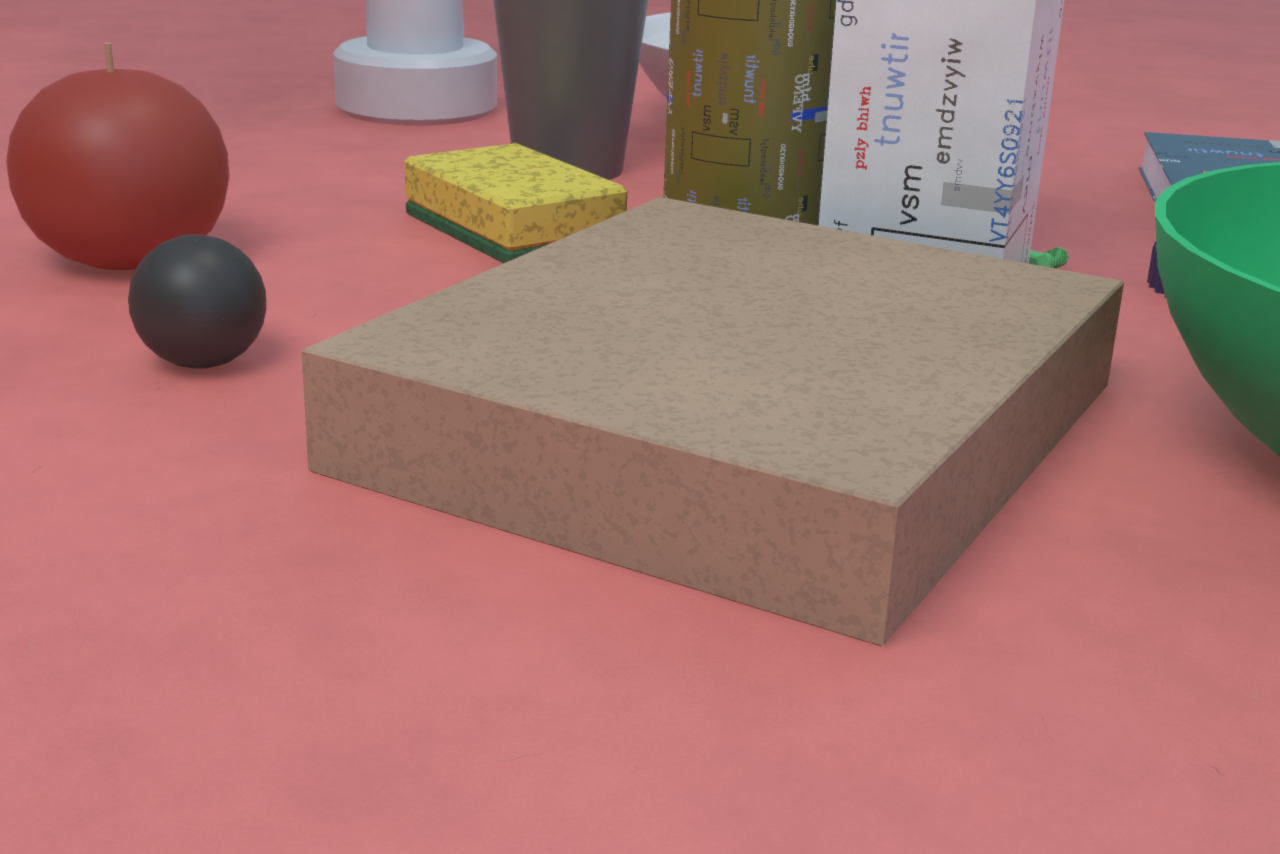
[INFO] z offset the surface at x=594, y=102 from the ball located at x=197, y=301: 0.24 m.
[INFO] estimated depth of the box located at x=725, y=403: 0.40 m.
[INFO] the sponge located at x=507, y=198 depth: 0.62 m.
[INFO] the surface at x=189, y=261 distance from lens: 0.49 m.
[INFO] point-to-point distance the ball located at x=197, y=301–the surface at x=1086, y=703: 0.29 m.
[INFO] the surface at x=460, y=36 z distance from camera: 0.86 m.
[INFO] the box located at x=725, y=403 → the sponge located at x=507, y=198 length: 0.25 m.
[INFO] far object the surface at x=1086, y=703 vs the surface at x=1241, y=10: The surface at x=1241, y=10.
